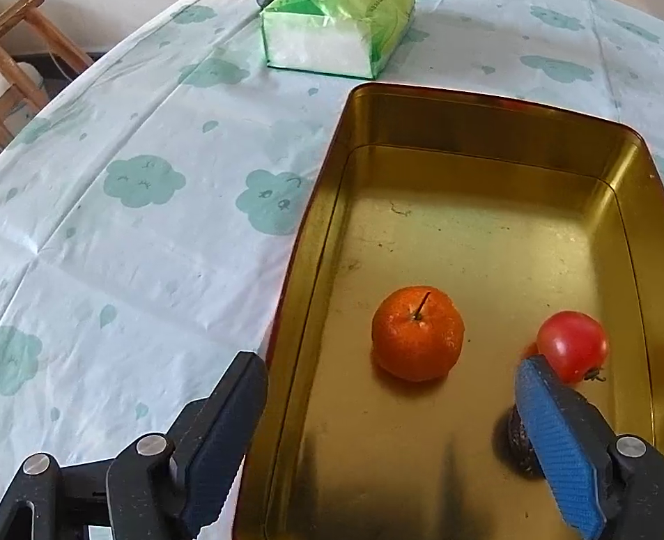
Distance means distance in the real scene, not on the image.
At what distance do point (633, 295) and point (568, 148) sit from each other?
98 millimetres

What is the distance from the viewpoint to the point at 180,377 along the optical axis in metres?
0.194

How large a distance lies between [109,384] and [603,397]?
243mm

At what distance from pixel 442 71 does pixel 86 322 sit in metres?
0.309

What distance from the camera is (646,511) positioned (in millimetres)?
50

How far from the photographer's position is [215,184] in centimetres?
25.7

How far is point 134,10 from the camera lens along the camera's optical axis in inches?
44.57

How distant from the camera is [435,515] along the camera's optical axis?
0.152m

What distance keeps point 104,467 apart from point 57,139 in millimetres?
330

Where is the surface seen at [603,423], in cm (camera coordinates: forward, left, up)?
(7.6, -5.8, -3.5)

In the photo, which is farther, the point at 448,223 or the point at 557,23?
the point at 557,23

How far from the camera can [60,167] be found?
11.14 inches

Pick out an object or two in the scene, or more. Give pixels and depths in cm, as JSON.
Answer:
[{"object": "green tissue box", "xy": [339, 14], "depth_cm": 26.9}, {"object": "gold tin", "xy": [632, 192], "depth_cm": 20.5}, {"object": "mandarin", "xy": [417, 333], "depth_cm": 16.1}, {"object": "red tomato", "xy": [573, 345], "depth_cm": 15.9}]

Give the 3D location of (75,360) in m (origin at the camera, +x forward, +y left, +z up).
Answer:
(0.201, 0.141, -0.050)

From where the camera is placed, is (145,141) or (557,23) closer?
(145,141)

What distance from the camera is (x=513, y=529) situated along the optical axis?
0.145 meters

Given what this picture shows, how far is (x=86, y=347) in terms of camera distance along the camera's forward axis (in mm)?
204

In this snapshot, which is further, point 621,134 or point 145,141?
point 145,141
